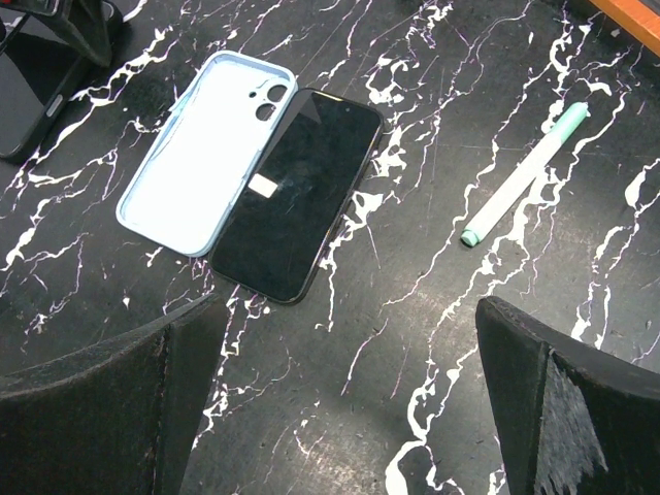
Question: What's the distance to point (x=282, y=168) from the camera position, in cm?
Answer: About 31.1 cm

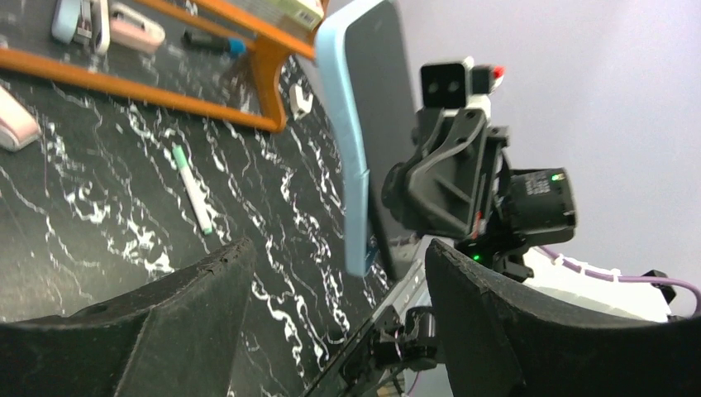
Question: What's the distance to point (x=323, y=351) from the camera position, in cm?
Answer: About 53.7 cm

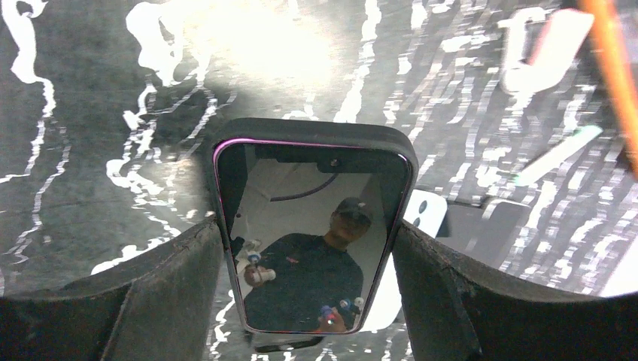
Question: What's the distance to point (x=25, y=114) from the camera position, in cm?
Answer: About 15.4 cm

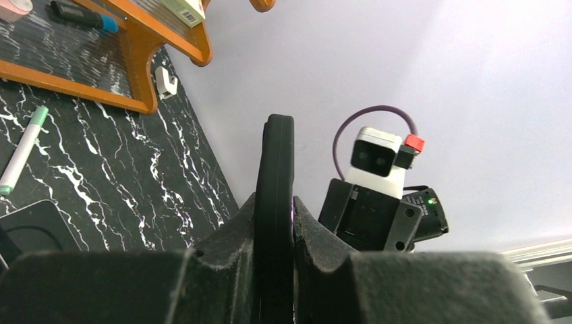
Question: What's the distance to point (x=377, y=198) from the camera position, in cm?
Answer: About 28.6 cm

